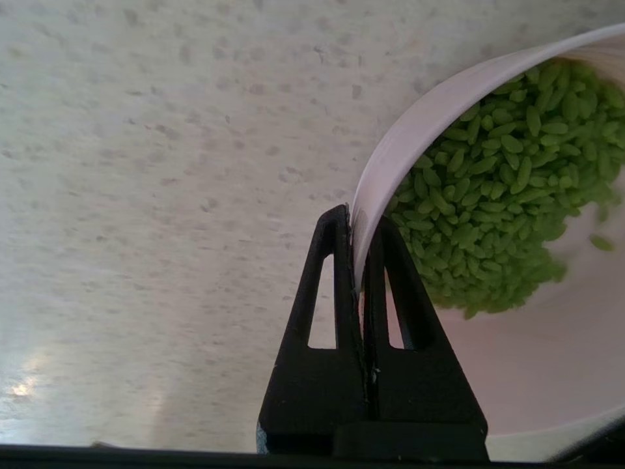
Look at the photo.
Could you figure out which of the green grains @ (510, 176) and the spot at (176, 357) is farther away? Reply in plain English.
In this photo, of the green grains @ (510, 176) and the spot at (176, 357), the more distant one is the spot at (176, 357).

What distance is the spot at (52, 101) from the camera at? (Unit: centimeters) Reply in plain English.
The estimated depth of the spot at (52, 101) from the camera is 11.0 cm.

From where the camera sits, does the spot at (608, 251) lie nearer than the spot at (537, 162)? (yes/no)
No.

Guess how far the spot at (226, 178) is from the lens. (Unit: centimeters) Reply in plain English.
Measured from the camera, the spot at (226, 178) is 12.6 cm away.

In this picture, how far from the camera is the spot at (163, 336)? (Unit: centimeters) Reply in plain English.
The image puts the spot at (163, 336) at a depth of 15.6 cm.

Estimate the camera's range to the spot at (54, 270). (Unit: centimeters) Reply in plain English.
The depth of the spot at (54, 270) is 13.7 cm.

